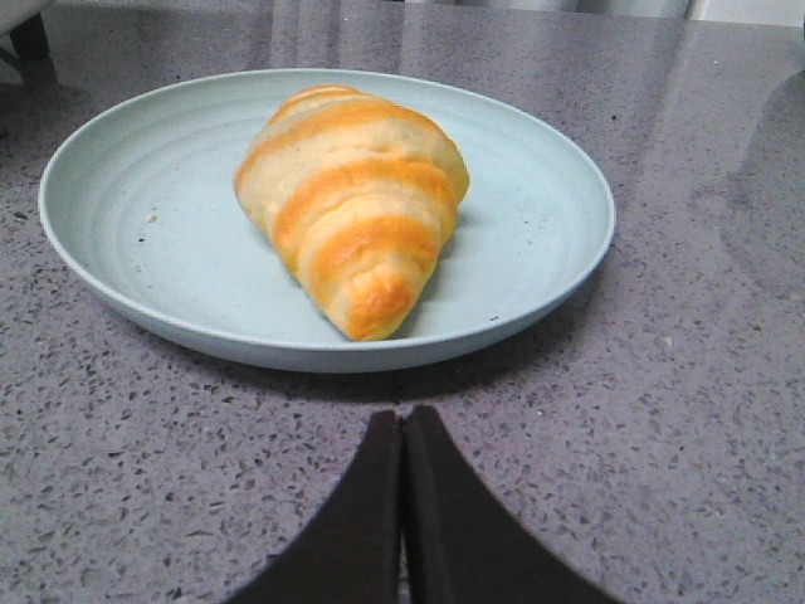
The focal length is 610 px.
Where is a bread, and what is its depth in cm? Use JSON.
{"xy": [352, 208], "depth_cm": 19.2}
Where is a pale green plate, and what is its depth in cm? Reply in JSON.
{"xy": [528, 264], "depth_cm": 23.2}
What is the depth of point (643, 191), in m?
0.295
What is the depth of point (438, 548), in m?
0.071
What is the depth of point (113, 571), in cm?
13.4
